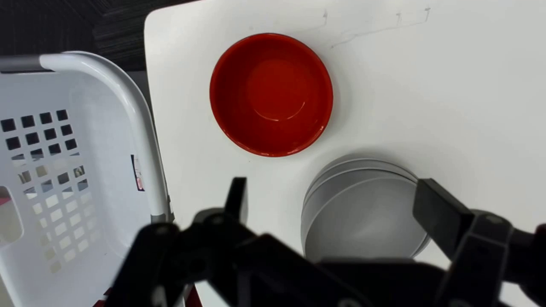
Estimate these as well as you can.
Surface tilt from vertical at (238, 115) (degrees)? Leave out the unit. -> 29
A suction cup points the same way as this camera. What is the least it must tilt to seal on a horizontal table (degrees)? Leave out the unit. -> 26
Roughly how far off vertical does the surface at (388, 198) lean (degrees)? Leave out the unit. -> 81
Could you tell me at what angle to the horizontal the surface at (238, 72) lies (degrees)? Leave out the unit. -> 59
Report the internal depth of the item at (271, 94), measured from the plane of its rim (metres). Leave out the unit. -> 0.052
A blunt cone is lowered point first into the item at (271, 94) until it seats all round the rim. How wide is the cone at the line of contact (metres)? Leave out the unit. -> 0.151
